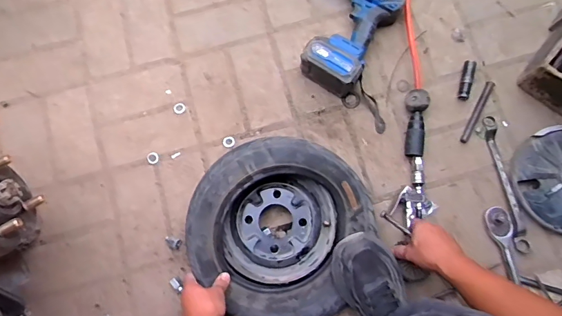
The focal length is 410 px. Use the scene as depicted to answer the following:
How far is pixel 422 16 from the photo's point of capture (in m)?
0.88

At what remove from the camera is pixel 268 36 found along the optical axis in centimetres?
86.6

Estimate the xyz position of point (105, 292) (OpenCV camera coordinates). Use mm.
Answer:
(-330, 252, 761)

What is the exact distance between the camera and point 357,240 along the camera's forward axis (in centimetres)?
66.5

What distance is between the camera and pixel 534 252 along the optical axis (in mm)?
742

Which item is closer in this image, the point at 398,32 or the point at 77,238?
the point at 77,238

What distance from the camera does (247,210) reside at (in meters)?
0.75

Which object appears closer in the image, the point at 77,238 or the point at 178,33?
the point at 77,238

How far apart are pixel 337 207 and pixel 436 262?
185 mm

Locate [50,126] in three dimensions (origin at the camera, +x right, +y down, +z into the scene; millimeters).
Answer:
(-469, -64, 827)

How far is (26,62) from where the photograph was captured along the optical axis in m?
0.86

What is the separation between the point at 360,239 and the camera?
666 mm

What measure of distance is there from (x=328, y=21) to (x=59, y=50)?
1.897ft

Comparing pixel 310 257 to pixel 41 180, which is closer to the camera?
pixel 310 257

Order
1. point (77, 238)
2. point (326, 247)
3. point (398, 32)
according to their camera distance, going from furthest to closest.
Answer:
point (398, 32) → point (77, 238) → point (326, 247)

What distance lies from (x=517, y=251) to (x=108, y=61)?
88.9 centimetres

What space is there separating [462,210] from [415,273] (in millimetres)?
164

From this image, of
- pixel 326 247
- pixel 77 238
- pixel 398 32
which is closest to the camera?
pixel 326 247

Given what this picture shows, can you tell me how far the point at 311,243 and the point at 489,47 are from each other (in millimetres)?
580

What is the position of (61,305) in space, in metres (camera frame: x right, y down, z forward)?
(-0.408, 0.274, 0.752)

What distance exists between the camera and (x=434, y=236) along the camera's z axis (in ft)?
2.17

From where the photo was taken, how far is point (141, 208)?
0.79 metres

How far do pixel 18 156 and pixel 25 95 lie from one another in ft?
0.44
